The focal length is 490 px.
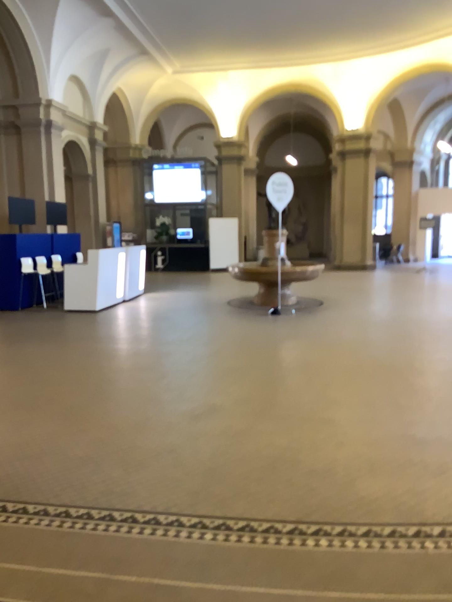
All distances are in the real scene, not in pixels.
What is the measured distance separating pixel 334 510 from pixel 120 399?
2.32m

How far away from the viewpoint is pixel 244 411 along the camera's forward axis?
13.5 feet

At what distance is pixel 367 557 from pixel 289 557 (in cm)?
36

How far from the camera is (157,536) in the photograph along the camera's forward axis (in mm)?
2453

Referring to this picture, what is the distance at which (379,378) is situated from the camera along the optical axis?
16.1ft

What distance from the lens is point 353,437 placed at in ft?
11.8

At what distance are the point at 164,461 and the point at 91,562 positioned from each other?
102cm

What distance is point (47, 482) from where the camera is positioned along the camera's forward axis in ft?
9.75

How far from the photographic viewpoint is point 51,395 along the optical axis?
451 centimetres

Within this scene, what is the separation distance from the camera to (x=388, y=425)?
3818 millimetres

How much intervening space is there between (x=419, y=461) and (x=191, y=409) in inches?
72.2

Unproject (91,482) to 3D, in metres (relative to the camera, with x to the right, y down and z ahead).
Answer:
(-0.80, 1.13, 2.97)

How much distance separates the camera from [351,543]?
7.85 feet

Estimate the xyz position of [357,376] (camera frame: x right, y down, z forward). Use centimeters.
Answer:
(134, 83, 499)

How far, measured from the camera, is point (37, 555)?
7.55 ft

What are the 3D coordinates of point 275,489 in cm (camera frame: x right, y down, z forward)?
(30, 114, 289)
